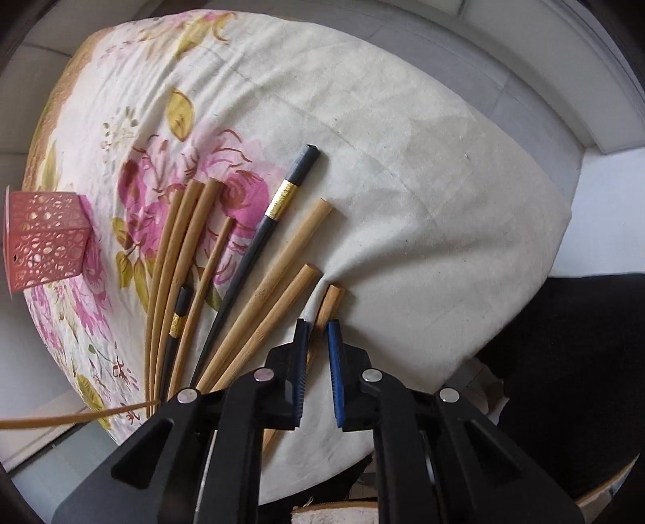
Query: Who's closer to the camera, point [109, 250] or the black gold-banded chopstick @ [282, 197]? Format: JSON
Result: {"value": "black gold-banded chopstick @ [282, 197]"}
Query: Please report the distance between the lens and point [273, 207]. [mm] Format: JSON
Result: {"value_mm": 119}
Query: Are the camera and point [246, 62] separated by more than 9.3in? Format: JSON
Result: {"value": false}
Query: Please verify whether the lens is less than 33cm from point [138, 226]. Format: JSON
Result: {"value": true}
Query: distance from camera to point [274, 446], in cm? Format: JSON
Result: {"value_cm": 15.2}
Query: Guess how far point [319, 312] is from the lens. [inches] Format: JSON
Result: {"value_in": 4.8}
